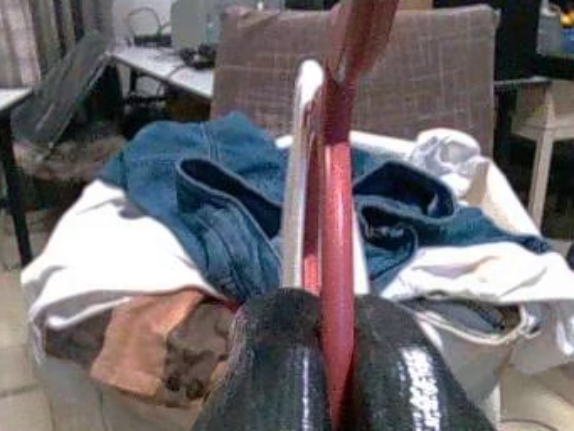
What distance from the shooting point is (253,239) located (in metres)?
0.473

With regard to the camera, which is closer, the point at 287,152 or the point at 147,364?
the point at 147,364

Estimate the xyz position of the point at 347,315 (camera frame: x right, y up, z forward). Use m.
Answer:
(0.007, -0.012, 0.077)

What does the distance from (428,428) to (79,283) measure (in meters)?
0.415

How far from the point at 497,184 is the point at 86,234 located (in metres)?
0.391

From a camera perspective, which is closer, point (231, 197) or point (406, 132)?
point (231, 197)

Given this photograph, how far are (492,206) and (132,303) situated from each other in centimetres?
37.3

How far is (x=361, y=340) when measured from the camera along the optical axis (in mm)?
77

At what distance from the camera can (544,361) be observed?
0.494 m

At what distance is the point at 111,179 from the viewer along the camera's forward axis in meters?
0.621

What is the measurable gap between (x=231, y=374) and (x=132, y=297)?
38.9cm

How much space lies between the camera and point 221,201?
20.27 inches

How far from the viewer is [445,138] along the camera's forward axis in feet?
2.206

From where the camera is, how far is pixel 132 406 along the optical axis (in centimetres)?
51.0

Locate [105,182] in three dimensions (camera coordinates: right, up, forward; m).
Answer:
(-0.169, 0.029, 0.625)

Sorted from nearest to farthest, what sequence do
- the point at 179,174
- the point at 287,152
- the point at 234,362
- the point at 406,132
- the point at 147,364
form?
the point at 234,362, the point at 147,364, the point at 179,174, the point at 287,152, the point at 406,132

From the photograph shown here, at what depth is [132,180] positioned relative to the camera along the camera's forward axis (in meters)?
0.589
